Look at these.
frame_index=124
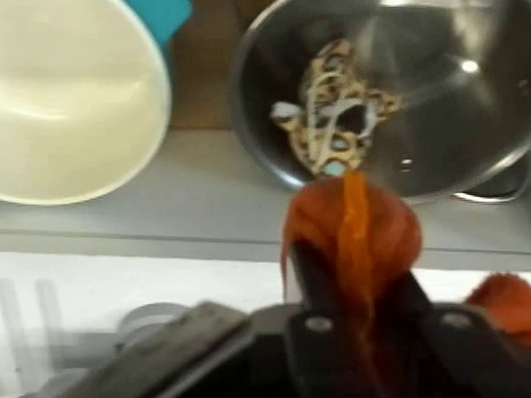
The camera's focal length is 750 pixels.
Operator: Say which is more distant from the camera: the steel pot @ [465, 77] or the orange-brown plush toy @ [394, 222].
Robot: The steel pot
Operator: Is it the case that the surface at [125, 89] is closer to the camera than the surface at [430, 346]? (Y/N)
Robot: N
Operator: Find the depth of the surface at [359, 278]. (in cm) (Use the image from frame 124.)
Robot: 14.9 centimetres
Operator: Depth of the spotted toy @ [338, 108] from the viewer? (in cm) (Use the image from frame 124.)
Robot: 32.6 centimetres
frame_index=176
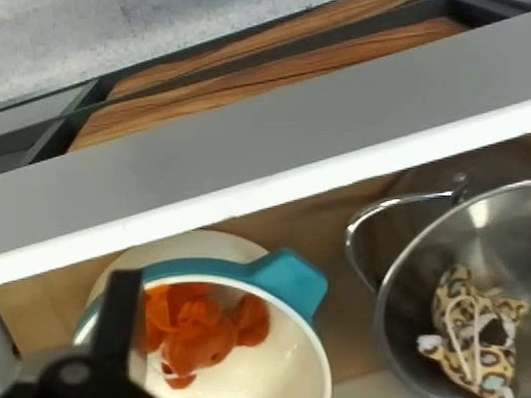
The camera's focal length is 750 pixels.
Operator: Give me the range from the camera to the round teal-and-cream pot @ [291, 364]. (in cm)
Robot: 37.1 centimetres
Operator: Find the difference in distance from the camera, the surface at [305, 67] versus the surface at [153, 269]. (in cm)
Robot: 16.5 centimetres
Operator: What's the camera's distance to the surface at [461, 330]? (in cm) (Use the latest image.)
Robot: 35.9 centimetres
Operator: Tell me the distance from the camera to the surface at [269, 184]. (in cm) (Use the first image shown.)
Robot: 35.6 centimetres
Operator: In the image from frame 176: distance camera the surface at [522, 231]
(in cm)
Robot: 35.4 centimetres
